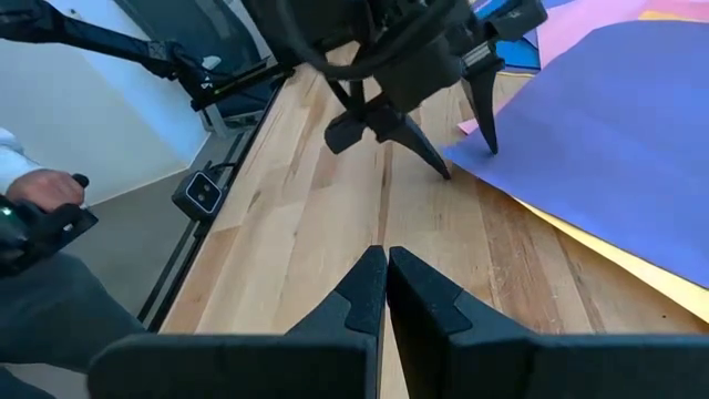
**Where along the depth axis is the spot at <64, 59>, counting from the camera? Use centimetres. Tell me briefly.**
Close to 198.1 centimeters.

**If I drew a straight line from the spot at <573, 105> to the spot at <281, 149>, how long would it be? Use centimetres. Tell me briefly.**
roughly 35.9 centimeters

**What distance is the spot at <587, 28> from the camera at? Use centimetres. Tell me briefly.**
I'd estimate 38.6 centimeters.

